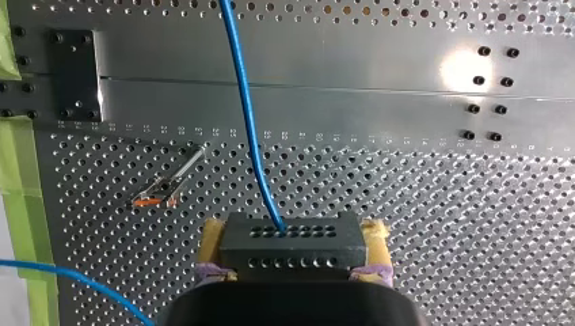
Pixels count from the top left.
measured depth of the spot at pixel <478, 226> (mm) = 494
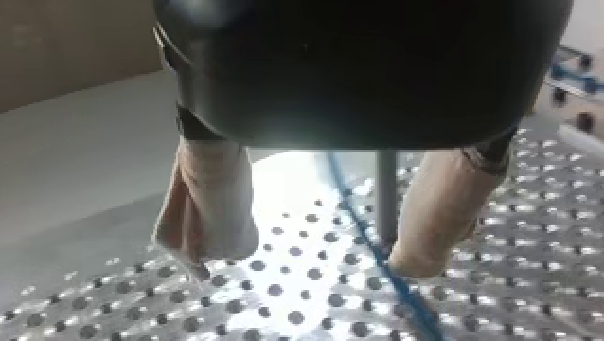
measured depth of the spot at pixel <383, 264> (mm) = 264
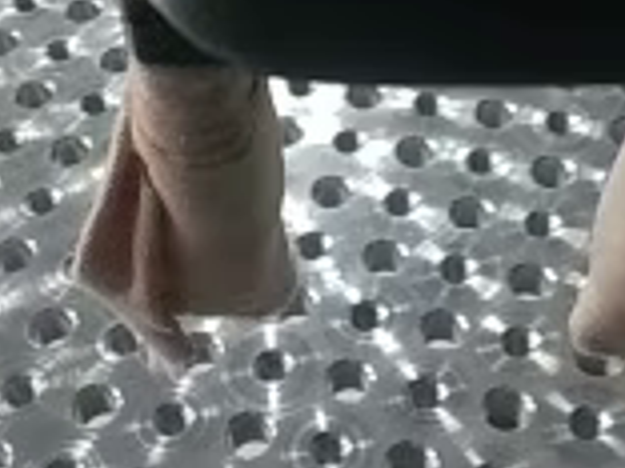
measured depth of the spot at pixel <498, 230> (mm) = 235
